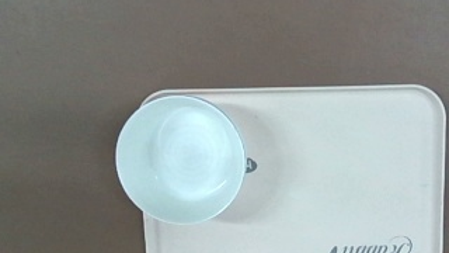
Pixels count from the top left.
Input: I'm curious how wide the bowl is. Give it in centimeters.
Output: About 12.1 cm.
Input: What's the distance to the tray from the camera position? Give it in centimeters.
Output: Around 56.0 cm.
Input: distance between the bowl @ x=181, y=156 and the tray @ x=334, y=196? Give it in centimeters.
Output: I'd say 15.9 cm.
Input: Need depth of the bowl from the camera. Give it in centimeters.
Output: Maybe 53.6 cm.
